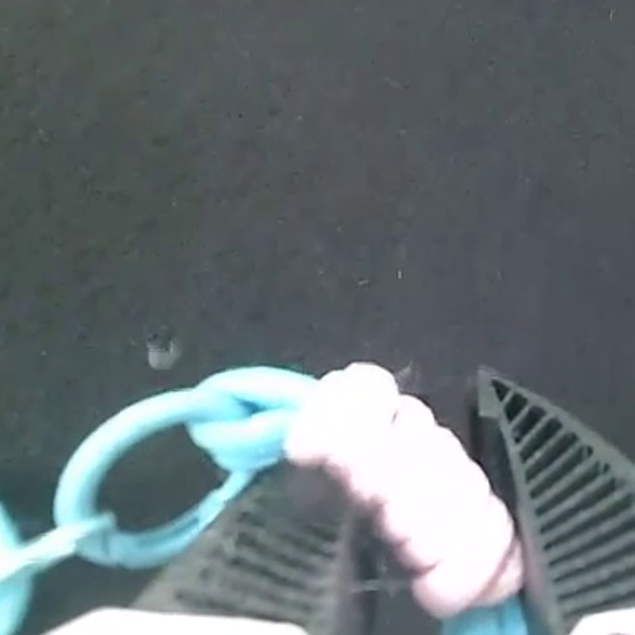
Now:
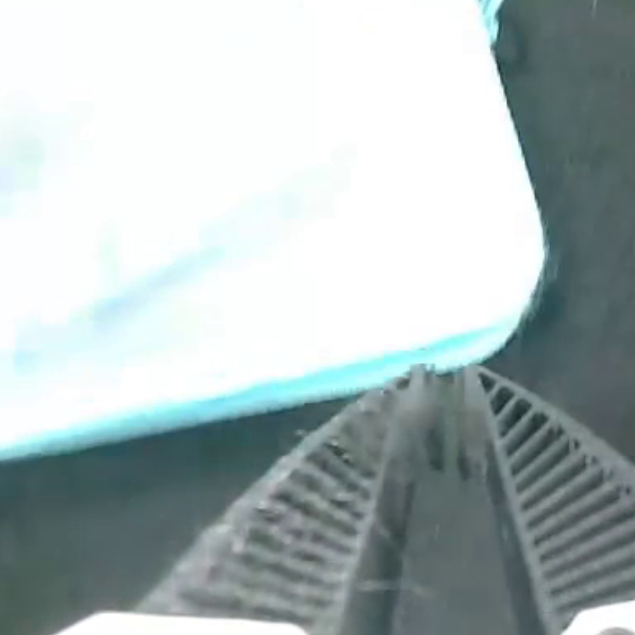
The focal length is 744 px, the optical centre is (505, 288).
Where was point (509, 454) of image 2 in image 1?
on the gripper
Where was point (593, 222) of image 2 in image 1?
out of view
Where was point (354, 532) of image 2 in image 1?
on the gripper
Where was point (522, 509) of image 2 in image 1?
on the gripper
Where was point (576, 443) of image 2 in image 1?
on the gripper
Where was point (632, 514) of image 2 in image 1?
on the gripper
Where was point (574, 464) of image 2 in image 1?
on the gripper
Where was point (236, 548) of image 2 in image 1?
on the gripper
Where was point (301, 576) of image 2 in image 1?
on the gripper
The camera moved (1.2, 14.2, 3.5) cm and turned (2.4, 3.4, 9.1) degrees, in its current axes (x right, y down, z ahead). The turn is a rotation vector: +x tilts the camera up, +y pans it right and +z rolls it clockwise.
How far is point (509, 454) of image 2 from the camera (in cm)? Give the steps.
In image 1: it moves with the camera, so can't triangulate
Estimated depth: about 11.1 cm
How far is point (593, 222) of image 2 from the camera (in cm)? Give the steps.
In image 1: out of view, so can't triangulate
Estimated depth: about 21.7 cm
